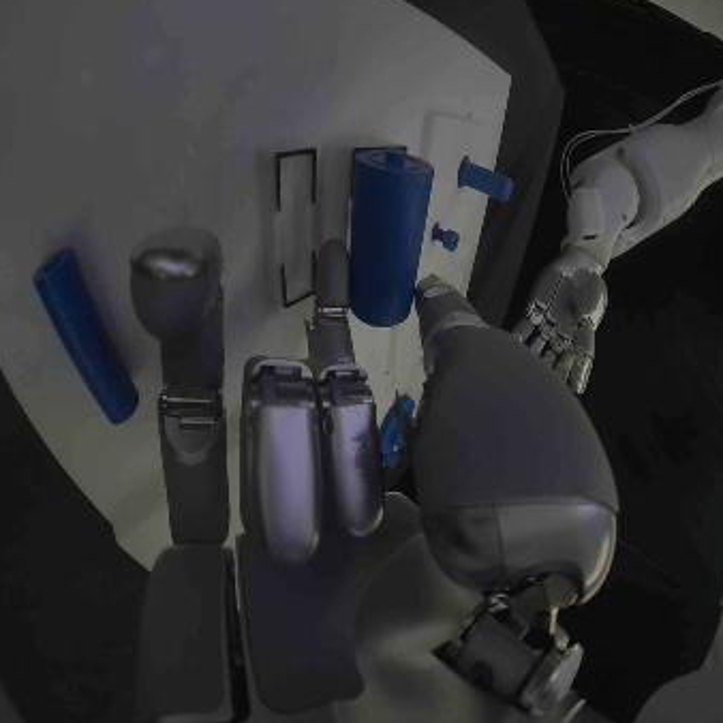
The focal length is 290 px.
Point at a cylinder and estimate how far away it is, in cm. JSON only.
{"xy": [383, 232], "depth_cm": 11.3}
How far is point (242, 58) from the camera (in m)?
0.079
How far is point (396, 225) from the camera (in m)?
0.112
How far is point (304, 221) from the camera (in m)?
0.119
